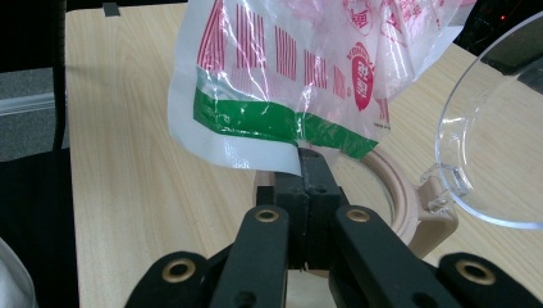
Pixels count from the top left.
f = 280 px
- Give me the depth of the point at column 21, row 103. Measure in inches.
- 42.5 in.
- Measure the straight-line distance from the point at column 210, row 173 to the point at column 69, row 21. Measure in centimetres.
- 34.2 cm.
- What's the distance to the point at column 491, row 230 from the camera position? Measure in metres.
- 0.239 m.
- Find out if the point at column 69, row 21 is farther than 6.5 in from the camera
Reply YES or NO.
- YES.
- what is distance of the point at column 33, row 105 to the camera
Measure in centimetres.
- 109.6 cm.
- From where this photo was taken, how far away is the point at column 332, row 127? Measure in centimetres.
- 11.1 cm.
